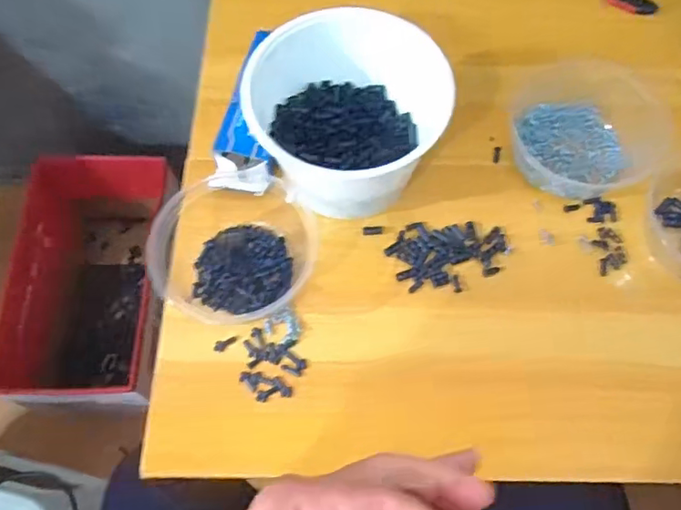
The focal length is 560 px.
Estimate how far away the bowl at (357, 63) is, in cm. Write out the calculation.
Edge pixels: (239, 106), (455, 106)
Actual size ≈ 19.1 cm
Size in the image = 455 - 239 = 216 px
Distance = focal length × actual size / size in the image = 560 × 19.1 / 216 = 49.5 cm
